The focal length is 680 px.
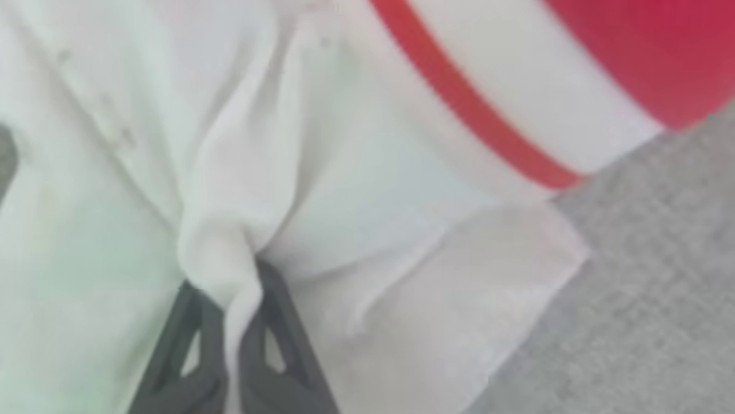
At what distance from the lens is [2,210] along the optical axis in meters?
0.093

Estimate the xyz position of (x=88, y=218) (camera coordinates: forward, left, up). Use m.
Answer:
(0.094, 0.041, -0.002)

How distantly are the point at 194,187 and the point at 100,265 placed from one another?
19 mm

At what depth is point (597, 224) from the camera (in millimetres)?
114

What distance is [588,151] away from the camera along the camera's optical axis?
0.359 feet

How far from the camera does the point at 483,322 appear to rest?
11.2 cm

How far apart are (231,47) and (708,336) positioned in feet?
0.317

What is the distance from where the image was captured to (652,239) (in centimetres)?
11.6

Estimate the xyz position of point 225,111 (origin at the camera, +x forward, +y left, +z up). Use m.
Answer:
(0.094, 0.020, 0.014)

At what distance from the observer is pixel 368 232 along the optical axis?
0.103 metres

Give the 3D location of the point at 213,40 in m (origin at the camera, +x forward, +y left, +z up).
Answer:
(0.093, 0.022, 0.024)

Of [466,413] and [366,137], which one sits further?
[466,413]

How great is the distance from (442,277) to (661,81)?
0.044m

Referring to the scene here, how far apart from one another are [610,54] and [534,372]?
0.054 m

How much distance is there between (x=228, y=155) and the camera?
94 mm

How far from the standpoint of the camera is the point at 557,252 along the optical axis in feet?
0.367

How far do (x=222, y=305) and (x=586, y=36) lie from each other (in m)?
0.067

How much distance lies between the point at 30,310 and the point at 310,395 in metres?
0.047

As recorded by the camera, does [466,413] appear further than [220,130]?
Yes

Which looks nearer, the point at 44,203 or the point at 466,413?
the point at 44,203

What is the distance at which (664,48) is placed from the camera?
0.108m
